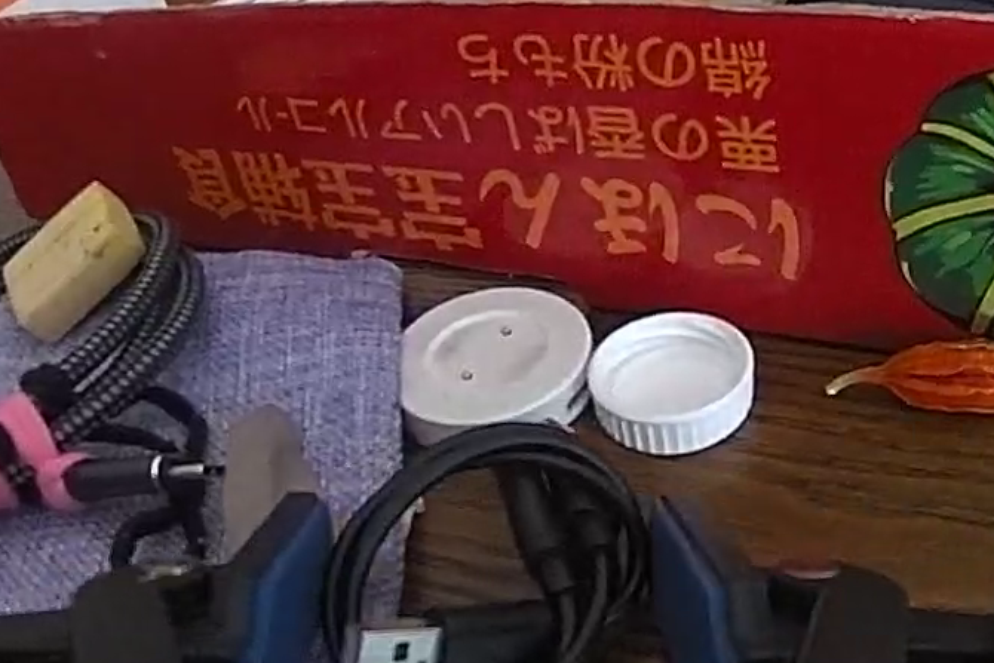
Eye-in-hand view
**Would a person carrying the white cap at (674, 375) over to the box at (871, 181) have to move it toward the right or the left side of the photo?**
right

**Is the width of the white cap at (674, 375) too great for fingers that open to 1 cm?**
yes

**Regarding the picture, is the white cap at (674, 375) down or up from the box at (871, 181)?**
down

